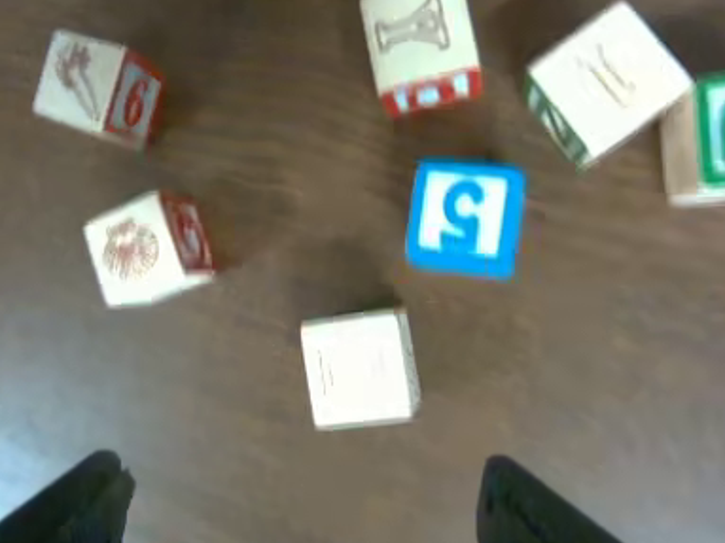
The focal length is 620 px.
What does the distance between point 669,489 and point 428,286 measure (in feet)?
0.311

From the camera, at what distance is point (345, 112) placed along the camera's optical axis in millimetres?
217

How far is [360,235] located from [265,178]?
41mm

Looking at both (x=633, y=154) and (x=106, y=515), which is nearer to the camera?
(x=106, y=515)

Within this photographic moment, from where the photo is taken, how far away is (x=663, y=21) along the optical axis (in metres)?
0.200

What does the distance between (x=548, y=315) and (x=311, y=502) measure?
0.340 feet

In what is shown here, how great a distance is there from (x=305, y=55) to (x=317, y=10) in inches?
0.66

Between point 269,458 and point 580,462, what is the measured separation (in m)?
0.104

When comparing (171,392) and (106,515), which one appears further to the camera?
(171,392)

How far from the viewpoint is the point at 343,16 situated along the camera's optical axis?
8.56 inches

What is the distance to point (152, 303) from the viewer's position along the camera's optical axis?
22.9 centimetres

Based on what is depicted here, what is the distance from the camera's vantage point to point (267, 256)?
0.221m

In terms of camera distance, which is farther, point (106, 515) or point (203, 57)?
point (203, 57)

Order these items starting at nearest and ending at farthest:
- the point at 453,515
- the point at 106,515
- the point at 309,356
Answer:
the point at 106,515 < the point at 309,356 < the point at 453,515

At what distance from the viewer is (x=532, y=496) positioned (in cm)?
8.0

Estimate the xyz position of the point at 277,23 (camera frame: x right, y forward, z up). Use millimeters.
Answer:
(-32, 222, 91)

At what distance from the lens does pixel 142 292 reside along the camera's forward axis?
0.198 metres

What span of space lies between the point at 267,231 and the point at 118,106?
0.223ft

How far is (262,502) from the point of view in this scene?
0.724 feet

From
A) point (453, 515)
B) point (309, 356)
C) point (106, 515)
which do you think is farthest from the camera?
point (453, 515)

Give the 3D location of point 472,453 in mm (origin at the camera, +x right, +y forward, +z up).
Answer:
(35, 208, -60)

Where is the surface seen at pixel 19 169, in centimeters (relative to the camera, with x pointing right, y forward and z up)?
(-14.3, 24.1, 4.3)

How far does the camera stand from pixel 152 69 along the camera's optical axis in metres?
0.216
